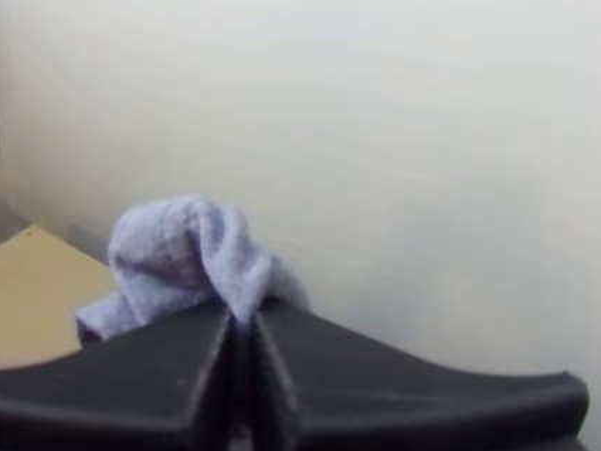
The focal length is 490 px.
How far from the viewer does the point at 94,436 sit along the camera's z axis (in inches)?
1.48

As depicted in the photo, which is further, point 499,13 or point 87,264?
point 87,264

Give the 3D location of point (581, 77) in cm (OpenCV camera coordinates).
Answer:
(30.6, -14.8, 44.1)

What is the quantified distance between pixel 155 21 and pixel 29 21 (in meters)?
0.369

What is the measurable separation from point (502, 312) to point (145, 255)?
2.034ft

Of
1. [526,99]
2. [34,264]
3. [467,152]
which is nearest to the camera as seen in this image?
[526,99]

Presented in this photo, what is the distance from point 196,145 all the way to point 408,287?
388 millimetres

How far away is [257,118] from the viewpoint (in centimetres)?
66.7

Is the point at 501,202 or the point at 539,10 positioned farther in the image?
the point at 501,202

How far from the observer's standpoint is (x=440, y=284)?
65.2 cm

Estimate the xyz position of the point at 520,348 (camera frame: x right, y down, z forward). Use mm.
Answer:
(317, 179, 633)

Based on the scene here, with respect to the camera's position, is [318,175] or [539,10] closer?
[539,10]

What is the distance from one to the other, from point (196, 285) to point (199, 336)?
0.093 feet

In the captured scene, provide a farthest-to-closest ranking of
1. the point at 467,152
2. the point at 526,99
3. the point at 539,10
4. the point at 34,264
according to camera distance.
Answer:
the point at 34,264 → the point at 467,152 → the point at 526,99 → the point at 539,10

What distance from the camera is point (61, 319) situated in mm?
675

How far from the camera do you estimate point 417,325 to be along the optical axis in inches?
27.65

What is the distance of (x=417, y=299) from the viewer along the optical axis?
682 mm

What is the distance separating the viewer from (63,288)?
0.731 metres

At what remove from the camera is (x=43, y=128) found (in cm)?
93.6

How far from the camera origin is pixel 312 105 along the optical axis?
617 mm

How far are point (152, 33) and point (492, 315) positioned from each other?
2.135 ft

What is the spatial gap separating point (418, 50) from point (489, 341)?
0.412 metres

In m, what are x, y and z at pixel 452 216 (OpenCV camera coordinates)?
(0.193, -0.009, 0.596)
